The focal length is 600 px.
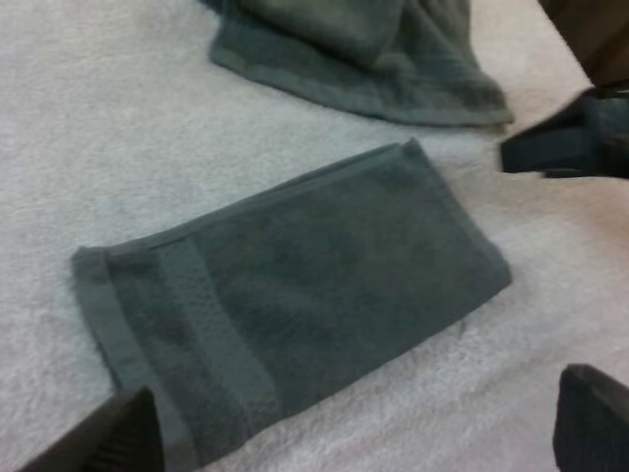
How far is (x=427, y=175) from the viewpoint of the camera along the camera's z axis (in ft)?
1.589

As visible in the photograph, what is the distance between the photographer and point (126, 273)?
0.357 m

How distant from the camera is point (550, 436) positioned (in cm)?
42.8

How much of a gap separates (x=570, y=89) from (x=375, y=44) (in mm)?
246

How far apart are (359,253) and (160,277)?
0.140m

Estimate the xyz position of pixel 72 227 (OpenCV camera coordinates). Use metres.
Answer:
(-0.151, -0.011, 0.356)

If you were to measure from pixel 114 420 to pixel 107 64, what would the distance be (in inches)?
15.00

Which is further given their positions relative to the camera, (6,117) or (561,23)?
(561,23)

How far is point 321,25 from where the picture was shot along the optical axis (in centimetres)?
45.7

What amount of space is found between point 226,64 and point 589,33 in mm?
1046

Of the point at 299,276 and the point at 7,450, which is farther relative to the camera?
the point at 299,276

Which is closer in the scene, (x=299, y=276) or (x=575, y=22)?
(x=299, y=276)

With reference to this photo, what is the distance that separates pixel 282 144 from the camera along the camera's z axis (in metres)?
0.441

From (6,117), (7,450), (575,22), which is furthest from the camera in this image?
(575,22)

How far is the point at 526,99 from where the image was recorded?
0.576 metres

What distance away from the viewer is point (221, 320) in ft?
1.208

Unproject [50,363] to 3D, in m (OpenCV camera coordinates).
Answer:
(-0.147, 0.062, 0.322)

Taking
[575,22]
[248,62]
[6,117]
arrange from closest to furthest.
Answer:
[6,117] < [248,62] < [575,22]

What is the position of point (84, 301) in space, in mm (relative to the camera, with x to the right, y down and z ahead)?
(-138, 31, 342)

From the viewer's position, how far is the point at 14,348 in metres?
0.318

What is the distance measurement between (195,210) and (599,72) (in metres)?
1.112

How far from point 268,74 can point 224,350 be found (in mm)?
215

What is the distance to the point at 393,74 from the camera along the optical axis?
496 mm
